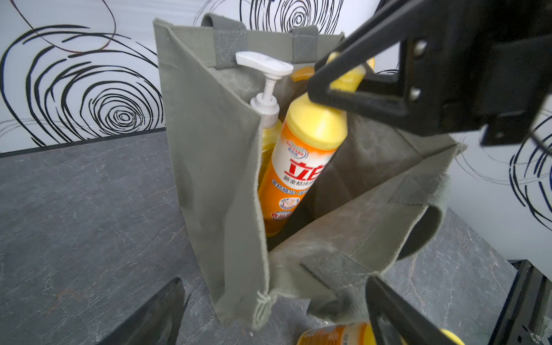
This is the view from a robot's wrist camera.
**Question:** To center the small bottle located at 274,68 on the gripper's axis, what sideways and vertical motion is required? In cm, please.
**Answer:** 0.1 right, 8.9 up

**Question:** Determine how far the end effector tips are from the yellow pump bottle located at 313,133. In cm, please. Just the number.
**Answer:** 10.0

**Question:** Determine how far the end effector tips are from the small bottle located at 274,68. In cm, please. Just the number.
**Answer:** 17.0

